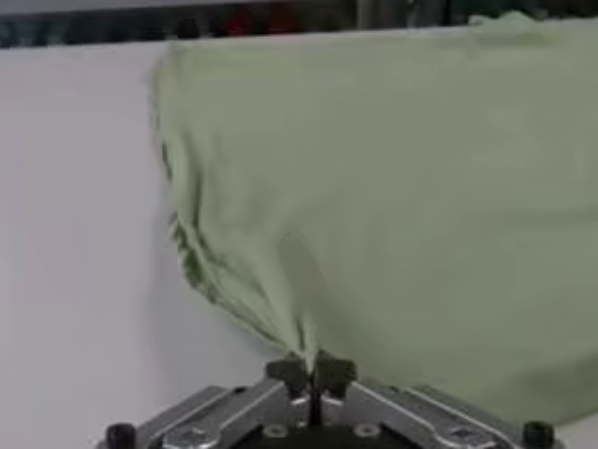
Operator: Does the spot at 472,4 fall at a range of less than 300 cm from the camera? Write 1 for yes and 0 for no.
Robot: 1
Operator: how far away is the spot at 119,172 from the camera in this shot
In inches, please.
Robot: ~15.5 in
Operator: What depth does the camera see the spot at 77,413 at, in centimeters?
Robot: ~24.3 cm
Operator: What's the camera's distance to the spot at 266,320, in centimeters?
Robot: ~27.0 cm
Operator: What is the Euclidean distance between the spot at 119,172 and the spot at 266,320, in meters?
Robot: ~0.175 m
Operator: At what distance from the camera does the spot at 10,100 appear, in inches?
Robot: ~19.2 in
